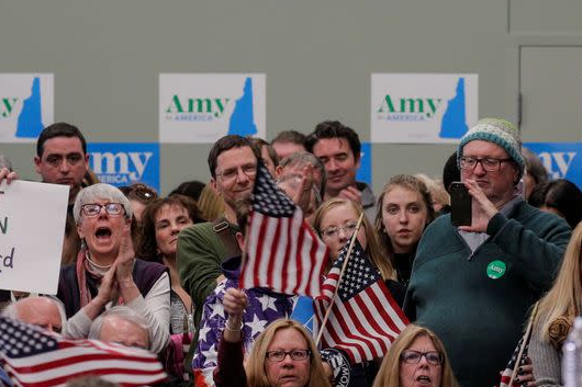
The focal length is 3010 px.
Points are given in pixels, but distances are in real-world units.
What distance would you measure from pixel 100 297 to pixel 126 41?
30.9 ft

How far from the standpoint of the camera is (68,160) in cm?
1731

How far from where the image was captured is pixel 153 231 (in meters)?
16.7

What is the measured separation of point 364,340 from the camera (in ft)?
47.0

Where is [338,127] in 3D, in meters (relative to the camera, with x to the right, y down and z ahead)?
(0.29, -0.41, 18.51)

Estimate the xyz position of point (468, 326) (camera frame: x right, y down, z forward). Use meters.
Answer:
(0.82, 0.61, 13.83)

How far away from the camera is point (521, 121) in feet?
75.0

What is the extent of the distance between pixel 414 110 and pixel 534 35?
1.11 m

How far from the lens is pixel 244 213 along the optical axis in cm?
1471

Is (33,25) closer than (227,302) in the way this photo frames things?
No

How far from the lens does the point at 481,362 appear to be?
1396cm

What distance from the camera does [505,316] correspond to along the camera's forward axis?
13.8 m

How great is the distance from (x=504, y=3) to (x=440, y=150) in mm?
1238

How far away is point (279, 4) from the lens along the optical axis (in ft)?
76.2

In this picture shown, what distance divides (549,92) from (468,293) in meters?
9.25

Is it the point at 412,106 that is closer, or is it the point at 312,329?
the point at 312,329

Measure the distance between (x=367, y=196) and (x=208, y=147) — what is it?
14.5ft

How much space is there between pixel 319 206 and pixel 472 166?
222 centimetres

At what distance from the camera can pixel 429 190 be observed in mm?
16866

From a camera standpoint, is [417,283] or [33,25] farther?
[33,25]

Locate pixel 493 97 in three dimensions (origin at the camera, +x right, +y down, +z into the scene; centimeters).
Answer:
(154, -74, 2289)
